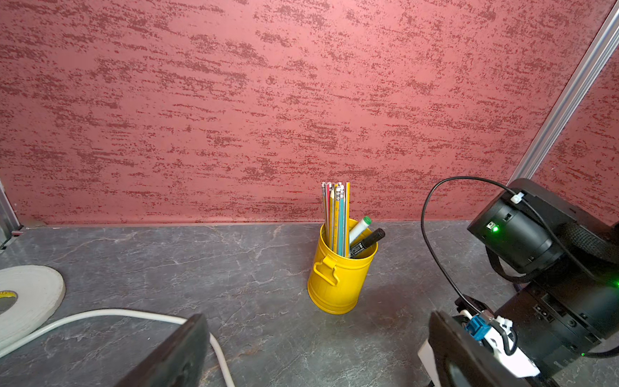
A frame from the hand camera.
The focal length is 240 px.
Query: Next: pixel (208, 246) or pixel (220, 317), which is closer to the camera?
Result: Pixel (220, 317).
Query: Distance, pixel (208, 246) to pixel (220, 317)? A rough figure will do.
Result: Roughly 14 cm.
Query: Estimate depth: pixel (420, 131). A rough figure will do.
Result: Roughly 55 cm.
